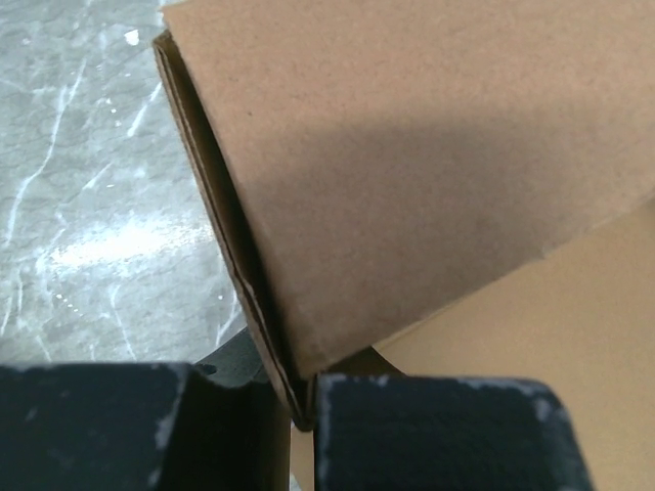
Estimate the camera's range to the surface at 342,337. Measure in centimeters. Answer: 7.4
distance camera the surface at 104,108
Measure in centimeters. Answer: 26.8
How far away does the surface at 478,182 sit from the point where this was shot, in centimeters? Answer: 8.2
Figure out the depth difference between the surface at 142,91 and the closer surface at 506,465
Measure in centimeters. Answer: 24.5
How far into the scene is the surface at 146,230, counting from the camera, in centimeters? Answer: 27.2
What's the distance from my viewpoint to the surface at 278,116, in centimeters? Answer: 8.8
distance from the surface at 278,116 to the surface at 478,182, in centimeters? Answer: 4.5
